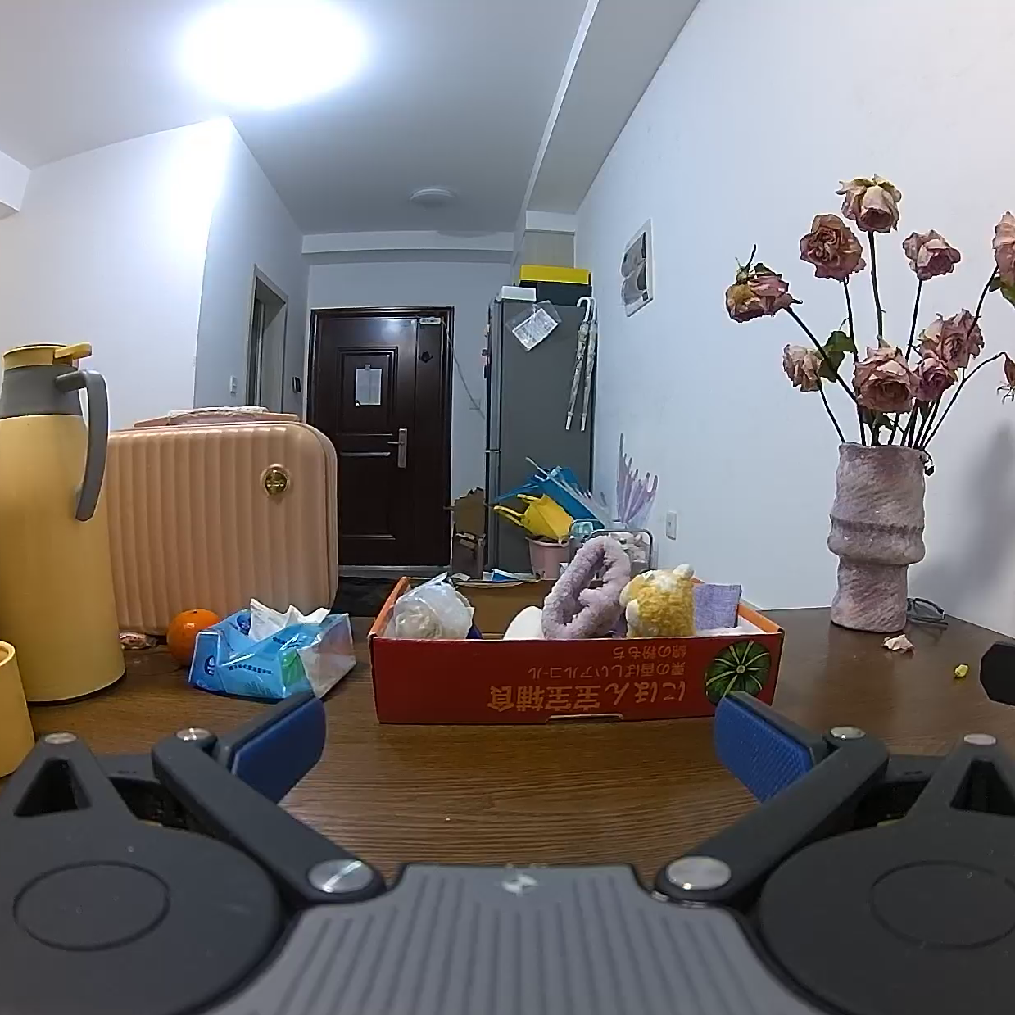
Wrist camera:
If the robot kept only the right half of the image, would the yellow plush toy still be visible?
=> yes
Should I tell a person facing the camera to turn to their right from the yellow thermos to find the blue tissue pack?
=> no
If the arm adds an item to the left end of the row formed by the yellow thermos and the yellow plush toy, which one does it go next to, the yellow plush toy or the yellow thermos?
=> the yellow thermos
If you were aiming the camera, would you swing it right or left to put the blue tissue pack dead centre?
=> left
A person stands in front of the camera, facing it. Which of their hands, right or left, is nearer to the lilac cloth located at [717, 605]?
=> left
